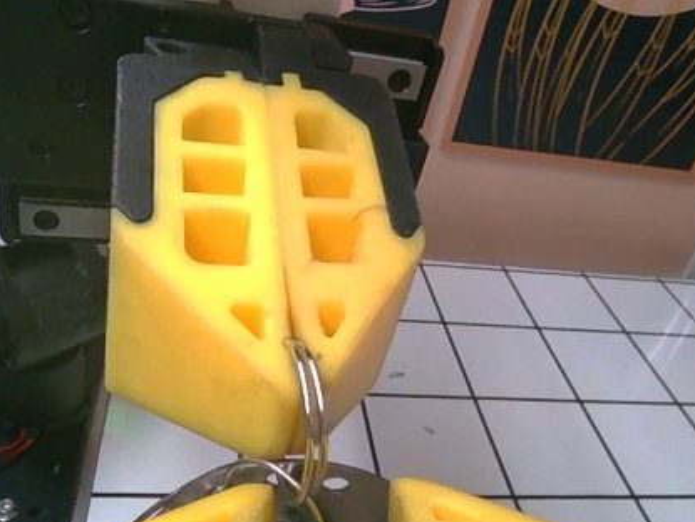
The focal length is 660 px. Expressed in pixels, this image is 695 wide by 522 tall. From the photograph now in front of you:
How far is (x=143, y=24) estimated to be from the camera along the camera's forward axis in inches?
5.10

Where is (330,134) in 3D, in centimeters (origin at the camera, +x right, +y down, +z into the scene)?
(-0.3, -2.3, 12.3)

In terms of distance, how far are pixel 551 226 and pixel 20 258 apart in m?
0.630

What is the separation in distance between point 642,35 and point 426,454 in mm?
502

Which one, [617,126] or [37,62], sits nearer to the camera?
[37,62]

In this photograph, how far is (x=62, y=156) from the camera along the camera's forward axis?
5.59 inches

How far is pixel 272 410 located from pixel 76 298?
0.333 m

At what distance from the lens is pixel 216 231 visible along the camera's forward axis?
10.2cm

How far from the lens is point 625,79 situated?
735 millimetres

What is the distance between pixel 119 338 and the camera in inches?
3.98

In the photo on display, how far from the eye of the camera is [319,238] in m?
0.109

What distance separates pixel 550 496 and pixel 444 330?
190mm

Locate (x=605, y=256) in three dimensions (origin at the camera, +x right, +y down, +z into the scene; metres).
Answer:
(0.330, -0.005, 0.862)

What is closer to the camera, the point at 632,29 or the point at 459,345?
the point at 459,345

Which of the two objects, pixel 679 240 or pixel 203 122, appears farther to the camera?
pixel 679 240

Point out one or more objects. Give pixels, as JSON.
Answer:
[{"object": "keyring", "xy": [314, 385]}]

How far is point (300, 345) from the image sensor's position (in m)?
0.092

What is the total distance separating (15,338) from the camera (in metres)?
0.362
